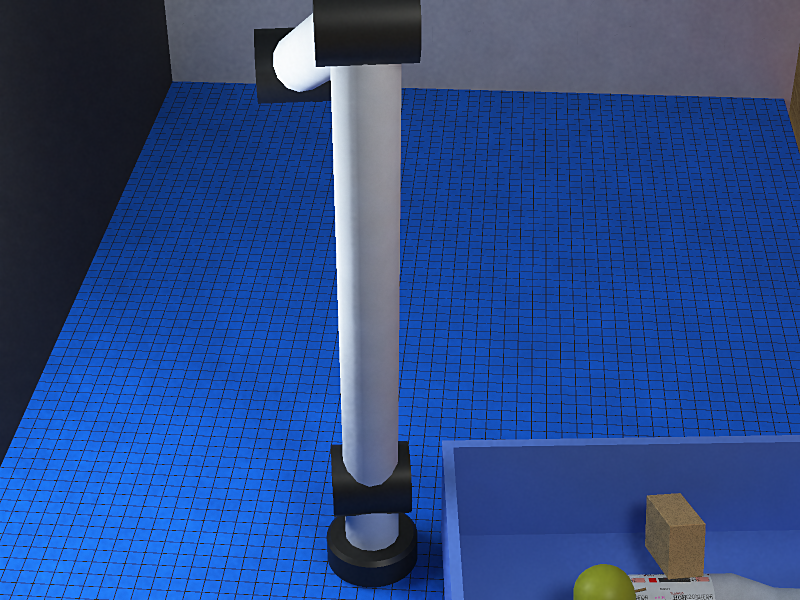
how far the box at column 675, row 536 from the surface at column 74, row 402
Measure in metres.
0.72

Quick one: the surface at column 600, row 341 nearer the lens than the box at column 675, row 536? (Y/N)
N.

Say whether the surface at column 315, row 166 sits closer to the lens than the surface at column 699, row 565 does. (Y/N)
N.

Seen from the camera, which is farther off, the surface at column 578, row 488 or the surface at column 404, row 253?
surface at column 404, row 253

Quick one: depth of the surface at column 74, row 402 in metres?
1.72

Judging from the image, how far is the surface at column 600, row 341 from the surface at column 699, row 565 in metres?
0.46

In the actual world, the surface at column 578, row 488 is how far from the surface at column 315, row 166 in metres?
0.82

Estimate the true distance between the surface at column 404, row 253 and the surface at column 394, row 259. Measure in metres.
0.75

